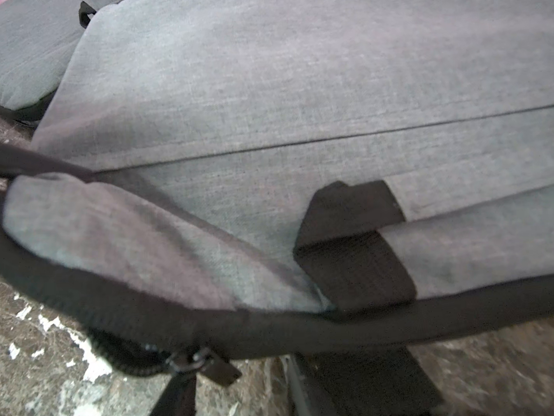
1. Next: the point at x=60, y=52 or the point at x=121, y=122, which is closer to the camera?
the point at x=121, y=122
2. Give the 3D distance separating the point at x=393, y=241 and the point at x=121, y=122.
about 4.9 inches
3. Along the viewing direction, how far away is the point at x=80, y=337?
about 5.9 inches
4. Calculate the distance from the point at x=547, y=121 to the point at x=80, y=337.
about 10.5 inches
5. Distance of the point at x=393, y=241 from camera < 2.8 inches?
no
